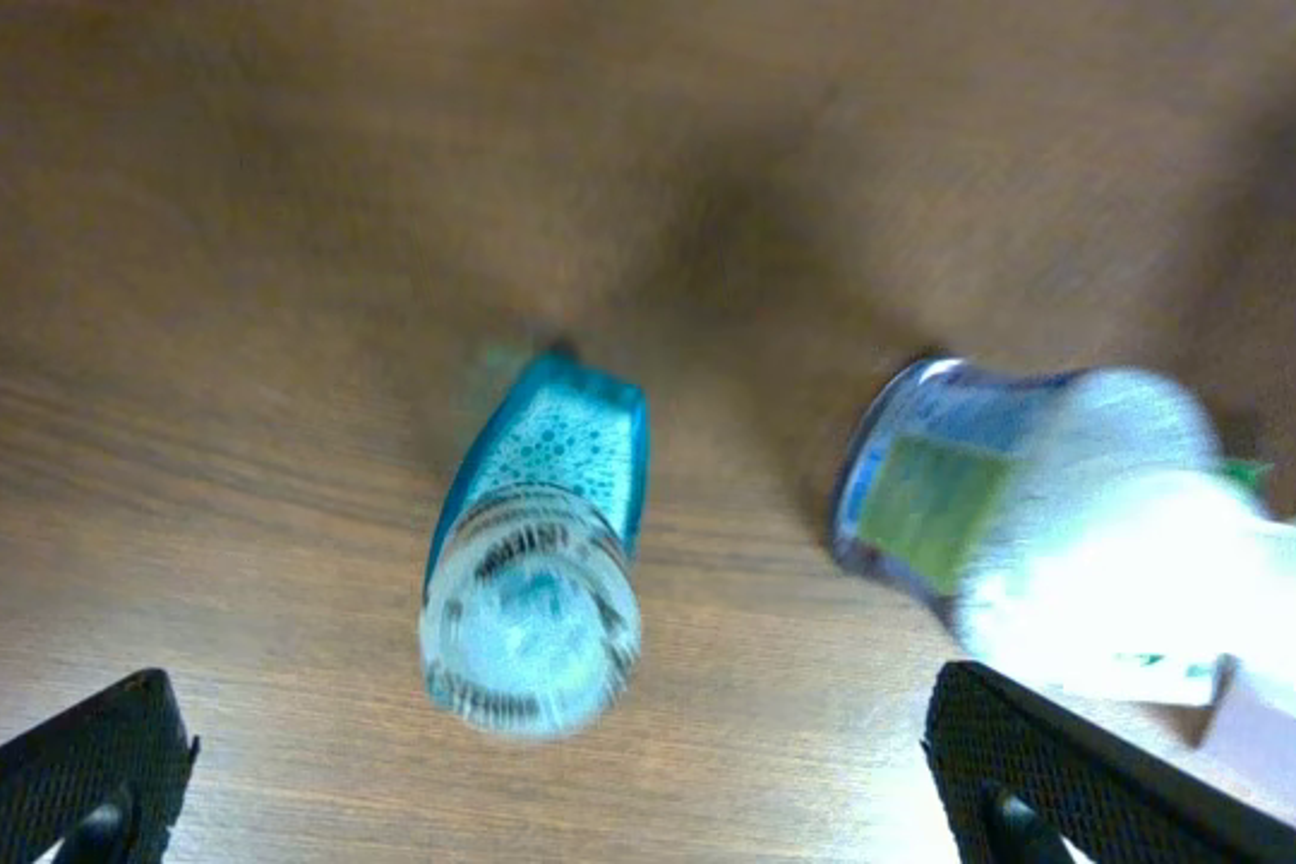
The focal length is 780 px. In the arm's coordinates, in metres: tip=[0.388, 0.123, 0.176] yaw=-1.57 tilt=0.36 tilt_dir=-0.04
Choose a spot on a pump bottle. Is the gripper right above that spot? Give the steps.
Pump bottle: pixel (1045, 514)
Spot straight below the gripper: (559, 479)
Offset right in the picture ≈ 0.111 m
Offset up in the picture ≈ 0.009 m (as if seen from straight overhead; perspective puts the point's pixel below the landing spot)
Picture right, in the arm's axes = (cos(yaw), sin(yaw)) = (cos(-1.57), sin(-1.57)) = (0.001, -1.000)
Picture up, in the arm's axes = (-sin(yaw), cos(yaw)) = (1.000, 0.001)
Move = offset right · picture right + offset up · picture up = 0.111 · (0.001, -1.000) + 0.009 · (1.000, 0.001) = (0.009, -0.111) m
Target = tip + move = (0.388, 0.123) + (0.009, -0.111) = (0.397, 0.012) m
Length of the move = √(0.009² + (-0.111)²) = 0.111 m
Lined up (within 0.02 m)? 0.111 ≥ 0.02, so no
